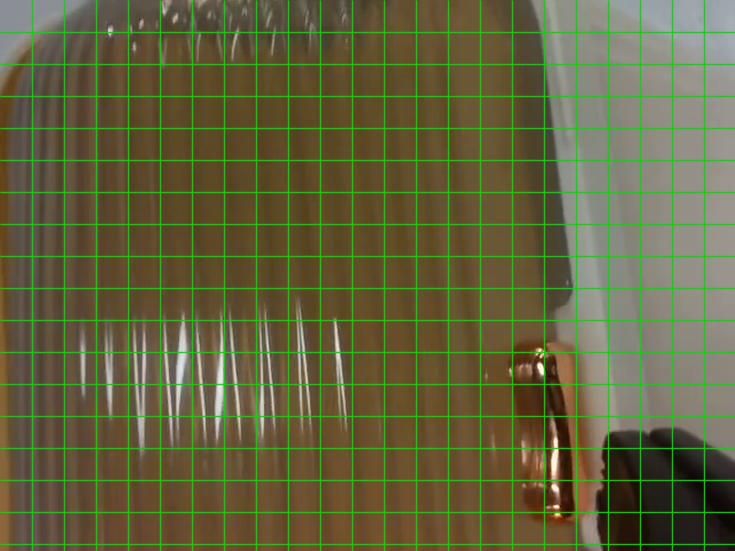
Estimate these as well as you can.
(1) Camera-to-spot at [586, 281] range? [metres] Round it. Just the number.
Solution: 0.19
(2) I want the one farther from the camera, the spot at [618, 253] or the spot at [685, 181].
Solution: spot at [685, 181]
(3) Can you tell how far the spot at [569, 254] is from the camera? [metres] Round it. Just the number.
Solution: 0.19
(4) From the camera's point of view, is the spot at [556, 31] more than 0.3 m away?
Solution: Nope.
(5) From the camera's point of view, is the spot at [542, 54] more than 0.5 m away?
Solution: Nope.
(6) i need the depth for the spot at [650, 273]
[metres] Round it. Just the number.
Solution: 0.23
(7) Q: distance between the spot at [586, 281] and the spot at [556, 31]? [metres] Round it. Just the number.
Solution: 0.08
